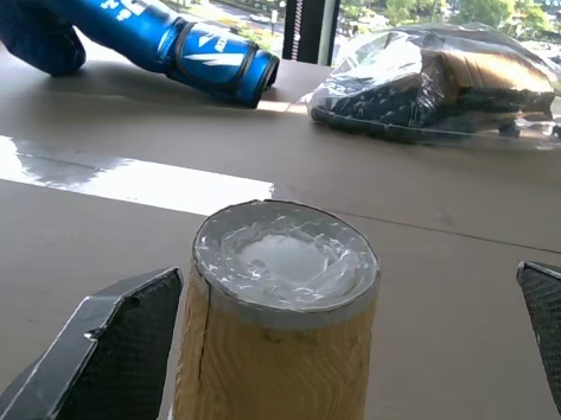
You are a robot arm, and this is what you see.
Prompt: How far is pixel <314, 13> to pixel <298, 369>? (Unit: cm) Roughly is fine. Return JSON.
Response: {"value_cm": 74}

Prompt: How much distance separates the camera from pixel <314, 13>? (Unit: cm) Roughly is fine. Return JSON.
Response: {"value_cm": 75}

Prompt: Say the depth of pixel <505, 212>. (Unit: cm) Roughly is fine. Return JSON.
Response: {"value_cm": 28}

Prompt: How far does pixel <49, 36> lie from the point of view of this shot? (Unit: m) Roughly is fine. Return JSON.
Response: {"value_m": 0.43}

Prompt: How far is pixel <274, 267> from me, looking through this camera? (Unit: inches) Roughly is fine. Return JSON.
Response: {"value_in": 4}

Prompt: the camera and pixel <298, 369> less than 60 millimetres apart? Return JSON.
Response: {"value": false}

